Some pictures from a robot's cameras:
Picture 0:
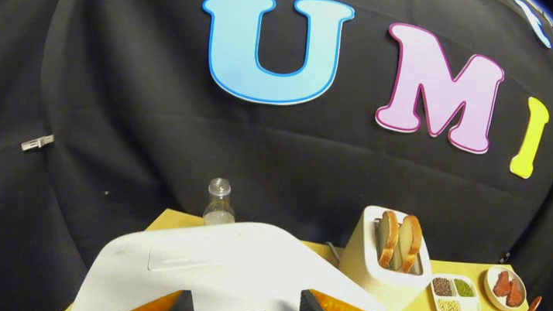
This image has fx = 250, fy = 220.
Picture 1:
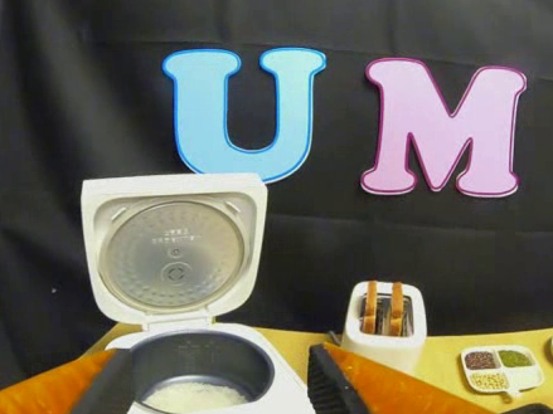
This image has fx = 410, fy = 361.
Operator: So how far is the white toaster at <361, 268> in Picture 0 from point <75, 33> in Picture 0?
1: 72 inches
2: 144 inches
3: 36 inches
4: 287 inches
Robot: 3: 36 inches
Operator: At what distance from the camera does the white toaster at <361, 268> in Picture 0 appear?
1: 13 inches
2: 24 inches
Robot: 1: 13 inches
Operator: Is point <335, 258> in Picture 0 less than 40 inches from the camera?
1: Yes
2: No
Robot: 1: Yes
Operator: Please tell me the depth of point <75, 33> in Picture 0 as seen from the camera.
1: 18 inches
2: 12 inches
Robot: 1: 18 inches
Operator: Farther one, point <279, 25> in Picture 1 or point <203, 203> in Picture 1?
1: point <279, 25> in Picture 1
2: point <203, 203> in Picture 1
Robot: 1: point <279, 25> in Picture 1
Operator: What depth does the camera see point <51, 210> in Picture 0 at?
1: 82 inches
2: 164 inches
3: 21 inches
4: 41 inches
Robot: 3: 21 inches
